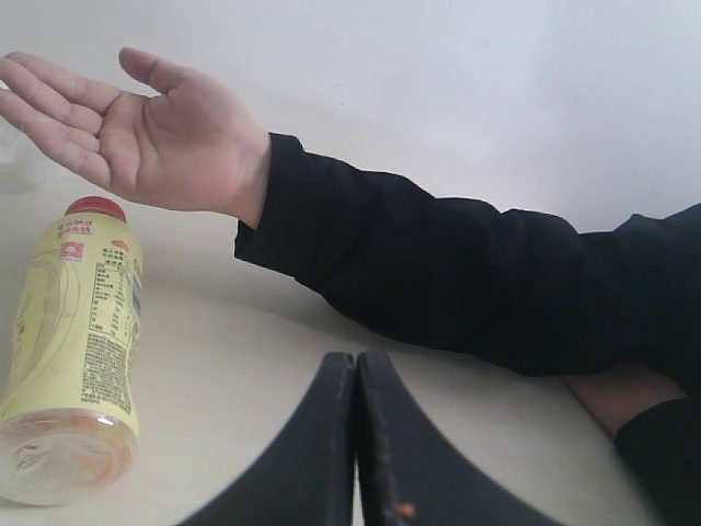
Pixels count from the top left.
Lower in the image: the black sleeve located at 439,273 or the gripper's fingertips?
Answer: The gripper's fingertips are lower in the image.
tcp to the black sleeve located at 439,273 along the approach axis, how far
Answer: Looks like 249 mm.
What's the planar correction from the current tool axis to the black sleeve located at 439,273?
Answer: It's 65 mm right and 81 mm down in the gripper's frame.
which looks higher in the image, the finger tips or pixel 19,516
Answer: The finger tips are higher in the image.
